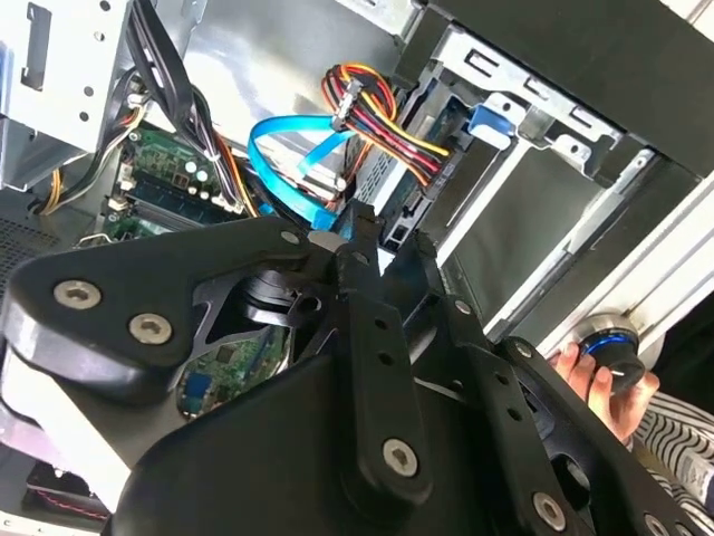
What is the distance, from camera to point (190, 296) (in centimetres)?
7.9

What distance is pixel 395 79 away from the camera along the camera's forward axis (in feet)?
0.502

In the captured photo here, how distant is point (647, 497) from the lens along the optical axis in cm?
8.3

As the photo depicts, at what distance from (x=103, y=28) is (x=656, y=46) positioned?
186 millimetres

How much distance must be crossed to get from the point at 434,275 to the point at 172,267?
79 mm

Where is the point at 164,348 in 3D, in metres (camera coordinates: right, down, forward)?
(-0.029, 0.013, 0.067)

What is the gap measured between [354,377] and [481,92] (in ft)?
0.446

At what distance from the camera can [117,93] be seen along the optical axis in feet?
0.758

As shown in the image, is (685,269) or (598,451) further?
(685,269)

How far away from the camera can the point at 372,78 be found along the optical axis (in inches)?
7.87

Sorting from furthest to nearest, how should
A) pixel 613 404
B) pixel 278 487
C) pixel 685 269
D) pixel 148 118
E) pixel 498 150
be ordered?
pixel 613 404 > pixel 685 269 > pixel 148 118 > pixel 498 150 > pixel 278 487

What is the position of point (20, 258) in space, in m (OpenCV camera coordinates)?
(-0.222, -0.005, 0.290)

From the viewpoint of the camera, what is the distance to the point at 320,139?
329mm

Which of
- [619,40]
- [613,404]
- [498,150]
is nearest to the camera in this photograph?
[619,40]

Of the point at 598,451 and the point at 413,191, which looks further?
the point at 413,191

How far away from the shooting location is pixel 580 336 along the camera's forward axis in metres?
0.443

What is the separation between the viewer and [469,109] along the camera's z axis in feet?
0.592

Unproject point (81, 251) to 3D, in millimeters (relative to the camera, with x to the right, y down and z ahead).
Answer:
(-47, -2, 76)

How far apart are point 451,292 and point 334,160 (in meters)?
0.125

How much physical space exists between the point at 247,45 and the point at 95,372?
290 millimetres

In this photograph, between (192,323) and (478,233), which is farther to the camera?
(478,233)

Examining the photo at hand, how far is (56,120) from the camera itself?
163 mm

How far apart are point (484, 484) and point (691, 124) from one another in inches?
6.36
